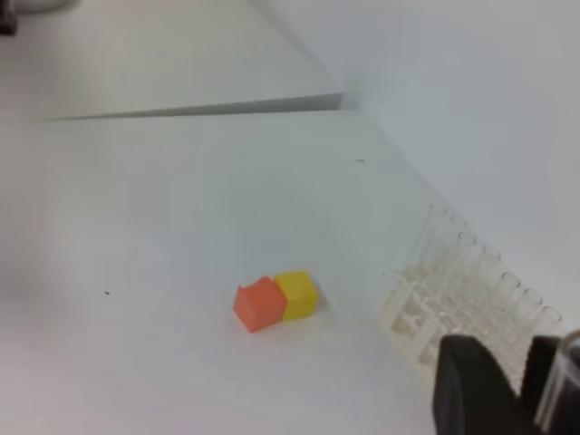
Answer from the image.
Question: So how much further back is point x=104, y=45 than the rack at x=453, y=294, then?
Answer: approx. 38.2 cm

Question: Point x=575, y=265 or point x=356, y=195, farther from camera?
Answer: point x=356, y=195

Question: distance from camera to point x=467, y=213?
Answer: approx. 78.9 cm

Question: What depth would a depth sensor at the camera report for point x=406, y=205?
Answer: approx. 80.1 cm

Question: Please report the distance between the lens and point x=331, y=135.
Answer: approx. 89.6 cm

